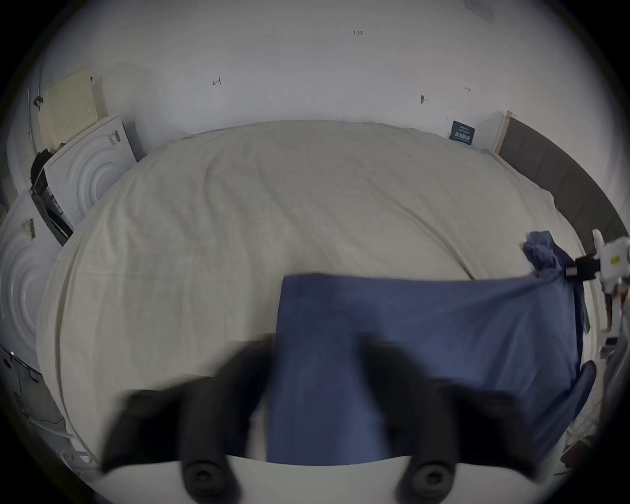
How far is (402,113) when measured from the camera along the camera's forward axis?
2.231 feet

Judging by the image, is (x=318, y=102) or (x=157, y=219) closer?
(x=157, y=219)

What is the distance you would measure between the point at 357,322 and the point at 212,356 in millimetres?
137

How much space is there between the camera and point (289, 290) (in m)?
0.177

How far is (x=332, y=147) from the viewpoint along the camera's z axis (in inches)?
16.74

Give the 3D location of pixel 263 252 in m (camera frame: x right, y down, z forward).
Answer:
(-0.060, 0.000, 0.210)

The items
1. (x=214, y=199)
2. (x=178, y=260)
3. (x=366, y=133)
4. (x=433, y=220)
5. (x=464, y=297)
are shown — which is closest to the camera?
(x=464, y=297)

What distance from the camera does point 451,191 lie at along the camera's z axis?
31.5 cm

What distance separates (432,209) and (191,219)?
39.2cm

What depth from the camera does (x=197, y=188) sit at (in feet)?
1.016

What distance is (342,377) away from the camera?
12.3 cm

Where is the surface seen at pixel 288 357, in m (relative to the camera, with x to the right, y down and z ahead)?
(-0.021, 0.083, 0.134)

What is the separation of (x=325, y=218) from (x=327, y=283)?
101mm

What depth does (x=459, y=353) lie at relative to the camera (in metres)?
0.127

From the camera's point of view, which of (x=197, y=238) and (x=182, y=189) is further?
(x=182, y=189)

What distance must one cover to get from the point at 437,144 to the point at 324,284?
76.7cm

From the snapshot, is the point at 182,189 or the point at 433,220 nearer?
the point at 433,220

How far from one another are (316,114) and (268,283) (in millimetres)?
858

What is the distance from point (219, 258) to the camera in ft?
0.675

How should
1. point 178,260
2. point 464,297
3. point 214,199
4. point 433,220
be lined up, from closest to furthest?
point 464,297
point 178,260
point 433,220
point 214,199

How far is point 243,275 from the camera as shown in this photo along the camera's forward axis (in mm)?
193

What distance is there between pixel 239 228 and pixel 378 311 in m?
0.196

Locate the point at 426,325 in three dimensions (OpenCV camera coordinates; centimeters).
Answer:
(10.4, 6.9, 14.7)
